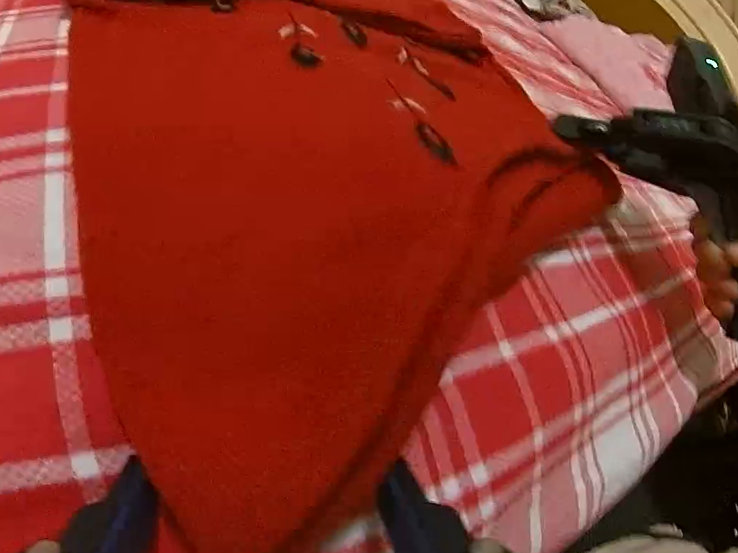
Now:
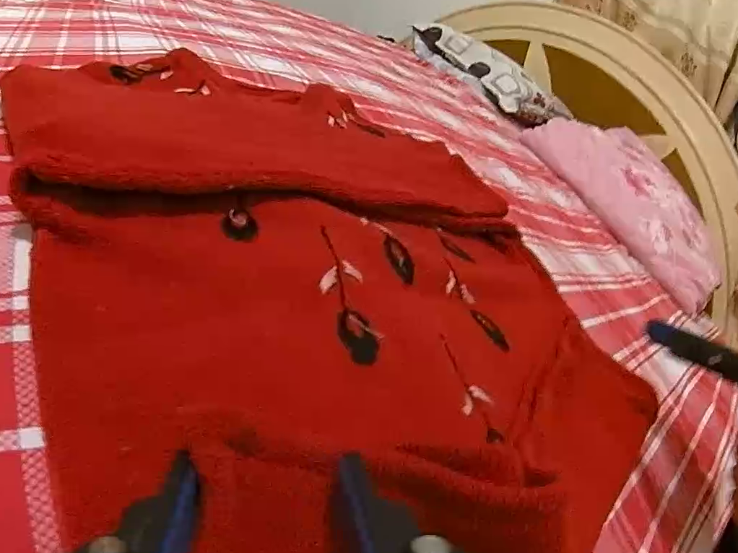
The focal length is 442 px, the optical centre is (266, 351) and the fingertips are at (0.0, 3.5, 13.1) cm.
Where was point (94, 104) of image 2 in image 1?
out of view
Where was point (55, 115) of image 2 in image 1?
out of view
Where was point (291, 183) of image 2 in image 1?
out of view
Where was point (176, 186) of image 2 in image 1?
out of view
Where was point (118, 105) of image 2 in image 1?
out of view
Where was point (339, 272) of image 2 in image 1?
[296, 29]
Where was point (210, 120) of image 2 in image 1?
out of view
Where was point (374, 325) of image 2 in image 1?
[318, 54]
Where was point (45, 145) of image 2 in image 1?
out of view
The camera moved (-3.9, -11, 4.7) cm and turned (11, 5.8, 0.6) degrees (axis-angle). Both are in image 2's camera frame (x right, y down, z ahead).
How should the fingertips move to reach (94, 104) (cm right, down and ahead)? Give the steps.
Same point in image 1: out of view, so can't triangulate
Estimated depth ≈ 20.1 cm
Right of the camera ≈ -9.4 cm
Down from the camera ≈ -13.5 cm
Offset = (right, down, depth) - fingertips = (-9.4, -13.5, 20.1) - (0.0, 3.5, 13.1) = (-9.4, -17.0, 7.0) cm
Between the fingers? no
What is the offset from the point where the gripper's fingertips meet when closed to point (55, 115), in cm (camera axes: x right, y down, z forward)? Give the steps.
Same point in image 1: out of view, so can't triangulate
Estimated depth ≈ 17.4 cm
Right of the camera ≈ -10.2 cm
Down from the camera ≈ -11.5 cm
Offset = (right, down, depth) - fingertips = (-10.2, -11.5, 17.4) - (0.0, 3.5, 13.1) = (-10.2, -15.0, 4.3) cm
Between the fingers? no
